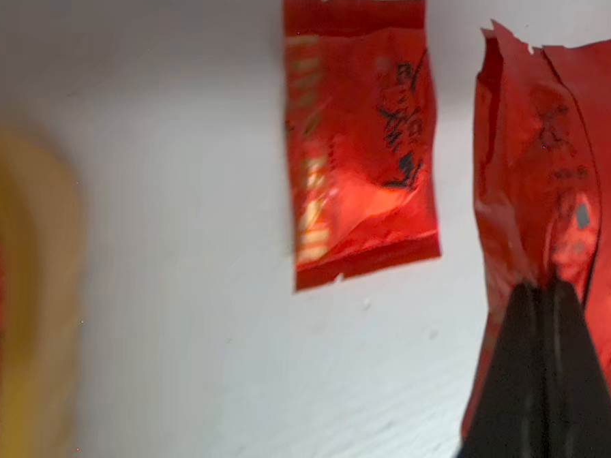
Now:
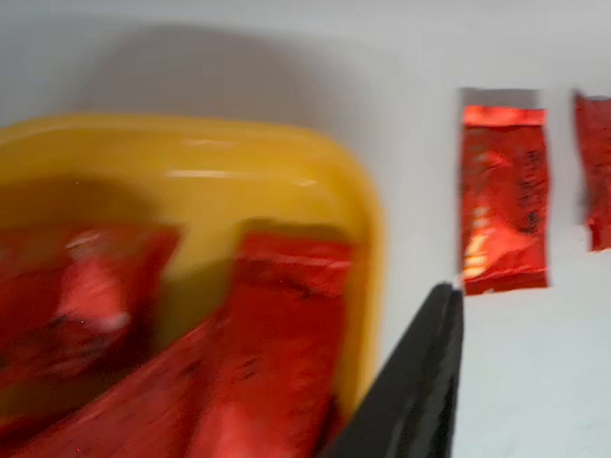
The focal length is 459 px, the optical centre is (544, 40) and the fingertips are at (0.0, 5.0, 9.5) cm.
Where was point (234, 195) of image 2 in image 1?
out of view
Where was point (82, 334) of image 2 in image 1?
out of view
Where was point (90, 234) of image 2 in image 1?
out of view
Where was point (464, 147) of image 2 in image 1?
[286, 67]
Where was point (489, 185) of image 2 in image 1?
[329, 123]
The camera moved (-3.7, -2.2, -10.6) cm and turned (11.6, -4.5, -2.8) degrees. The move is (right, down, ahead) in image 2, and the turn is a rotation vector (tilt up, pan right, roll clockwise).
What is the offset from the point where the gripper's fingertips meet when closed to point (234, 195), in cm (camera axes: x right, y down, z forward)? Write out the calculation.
In image 1: out of view, so can't triangulate
Depth by eye ≈ 24.0 cm
Right of the camera ≈ -16.2 cm
Down from the camera ≈ 7.6 cm
From the fingertips = (right, down, depth) − fingertips = (-16.2, 7.6, 24.0) − (0.0, 5.0, 9.5) = (-16.2, 2.6, 14.5) cm
If I closed now, would that point be between the fingertips? no
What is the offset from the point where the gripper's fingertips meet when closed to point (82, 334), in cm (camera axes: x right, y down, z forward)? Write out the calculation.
In image 1: out of view, so can't triangulate
Depth by eye ≈ 18.5 cm
Right of the camera ≈ -18.7 cm
Down from the camera ≈ 11.1 cm
From the fingertips = (right, down, depth) − fingertips = (-18.7, 11.1, 18.5) − (0.0, 5.0, 9.5) = (-18.7, 6.1, 9.0) cm
If I closed now, would that point be between the fingertips? no
